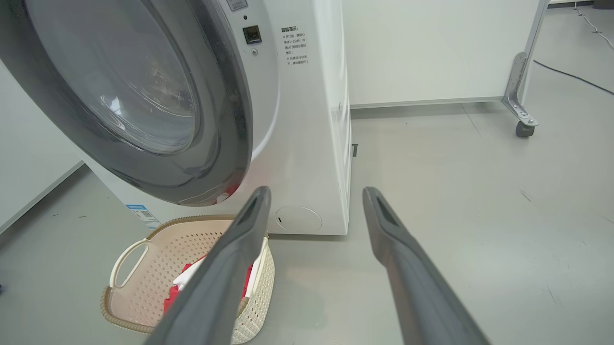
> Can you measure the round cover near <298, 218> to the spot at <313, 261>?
~4.5 in
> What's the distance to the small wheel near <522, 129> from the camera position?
About 29.1 in.
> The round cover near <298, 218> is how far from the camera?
Roughly 21.2 in.
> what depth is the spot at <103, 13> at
The spot at <103, 13> sits about 13.1 in away.
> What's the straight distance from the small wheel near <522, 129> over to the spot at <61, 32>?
Just about 45.6 in.
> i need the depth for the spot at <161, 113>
About 17.8 in from the camera.
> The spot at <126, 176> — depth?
18.0 in, roughly.
